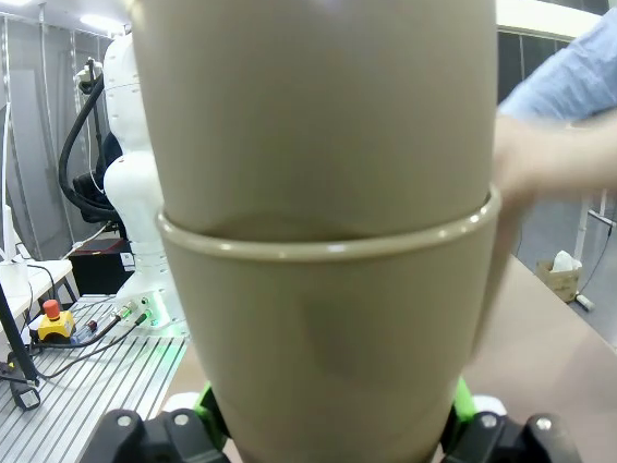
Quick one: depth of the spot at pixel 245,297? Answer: 63 millimetres, roughly.
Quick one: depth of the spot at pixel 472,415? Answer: 92 millimetres, roughly.
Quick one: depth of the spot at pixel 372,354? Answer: 66 millimetres, roughly.
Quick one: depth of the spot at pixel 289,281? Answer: 60 millimetres, roughly.
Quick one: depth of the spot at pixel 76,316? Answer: 904 millimetres, roughly.
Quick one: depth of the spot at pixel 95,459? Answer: 68 millimetres, roughly.
